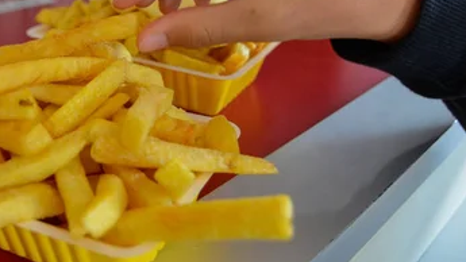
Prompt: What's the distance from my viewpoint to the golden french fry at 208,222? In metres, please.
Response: 0.281

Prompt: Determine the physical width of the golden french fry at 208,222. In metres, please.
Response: 0.014

